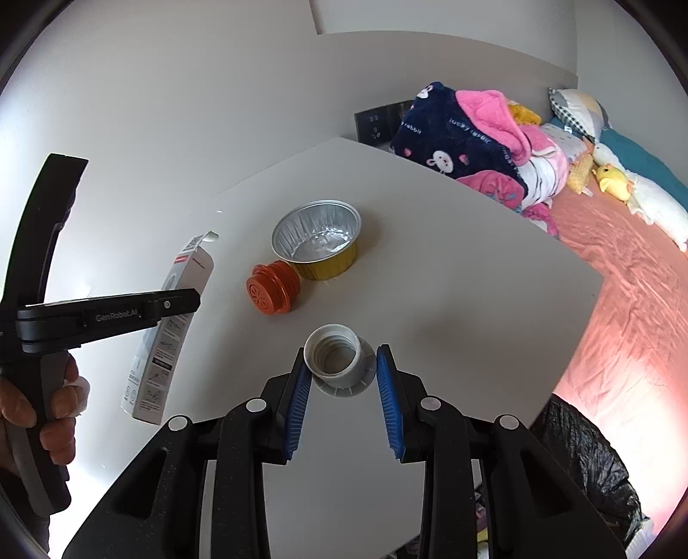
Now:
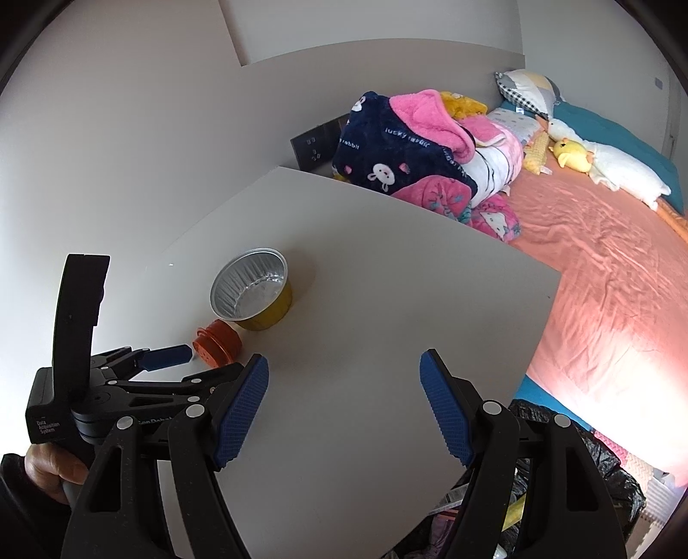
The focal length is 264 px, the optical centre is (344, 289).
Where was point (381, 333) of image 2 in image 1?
[446, 299]
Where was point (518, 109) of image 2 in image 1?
[567, 127]
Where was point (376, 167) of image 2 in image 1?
[437, 153]
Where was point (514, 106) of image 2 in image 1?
[563, 125]
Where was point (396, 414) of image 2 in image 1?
[456, 380]
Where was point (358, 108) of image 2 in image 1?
[424, 95]
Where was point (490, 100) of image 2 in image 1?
[542, 114]
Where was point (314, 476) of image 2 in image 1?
[363, 438]
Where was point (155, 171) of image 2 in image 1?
[217, 118]
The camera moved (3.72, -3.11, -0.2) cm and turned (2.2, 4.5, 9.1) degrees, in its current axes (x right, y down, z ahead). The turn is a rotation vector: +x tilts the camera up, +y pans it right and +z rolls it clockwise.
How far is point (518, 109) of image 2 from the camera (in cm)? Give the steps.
Match in image 1: (567, 127)
Lens distortion: too large to triangulate
Estimated depth ≈ 102.8 cm
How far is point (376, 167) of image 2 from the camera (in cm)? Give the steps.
Match in image 1: (437, 153)
Lens distortion: too large to triangulate
Estimated depth ≈ 43.0 cm
